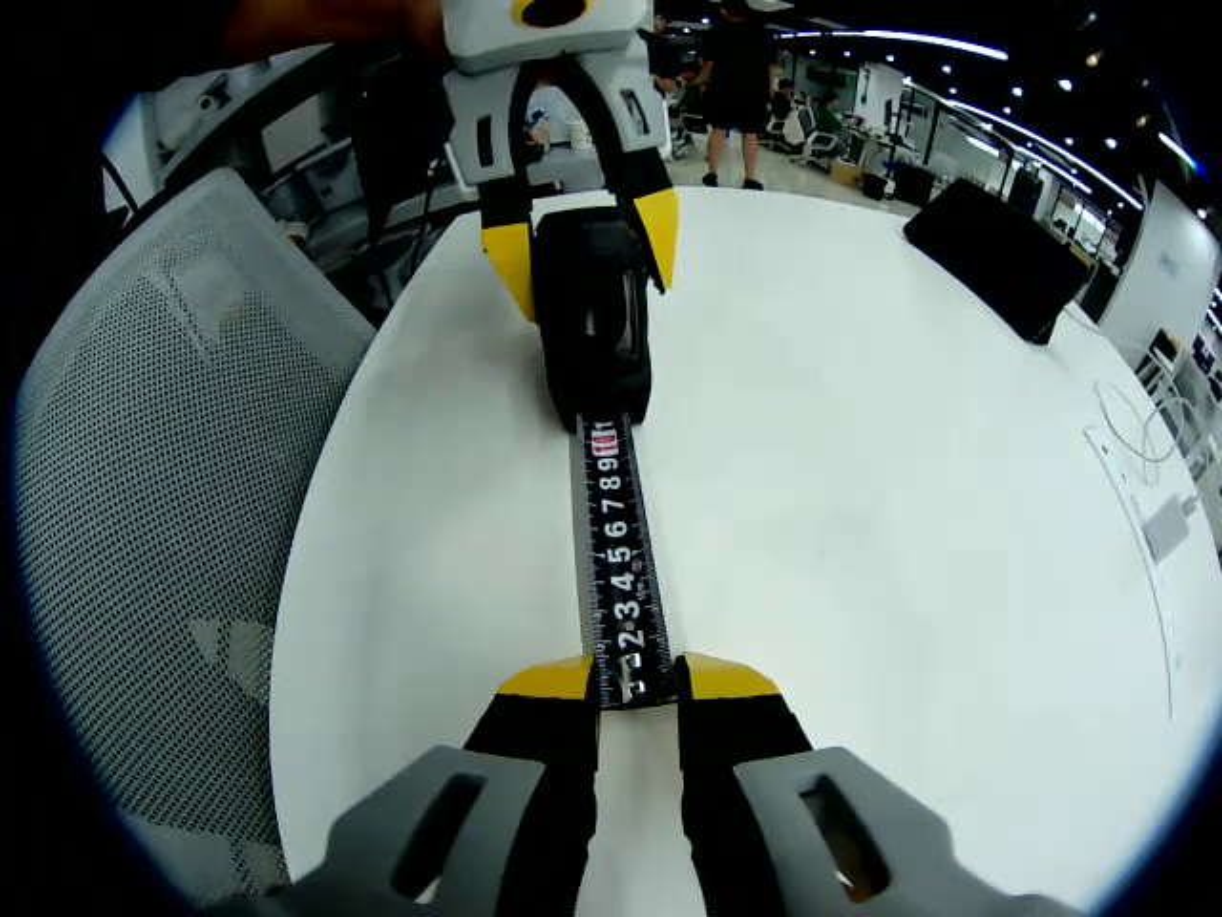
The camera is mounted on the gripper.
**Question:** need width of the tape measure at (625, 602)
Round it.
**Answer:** Approximately 2 cm.

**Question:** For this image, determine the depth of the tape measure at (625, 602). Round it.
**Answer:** Approximately 13 cm.

